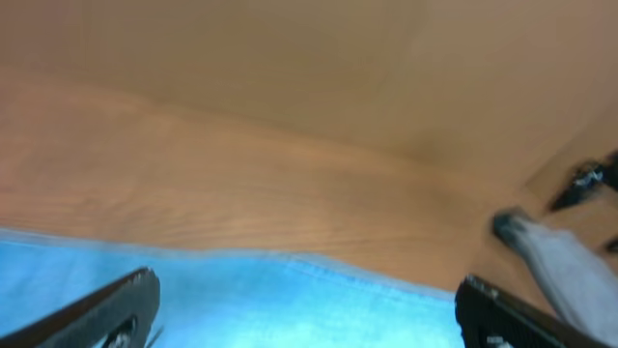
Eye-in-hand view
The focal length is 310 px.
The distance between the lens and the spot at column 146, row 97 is 22 in.
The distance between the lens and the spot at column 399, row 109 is 27 in.
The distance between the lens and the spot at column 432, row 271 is 22 in.
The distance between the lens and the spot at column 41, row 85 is 19 in.
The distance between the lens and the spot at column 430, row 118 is 29 in.
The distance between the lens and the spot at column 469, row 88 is 27 in.
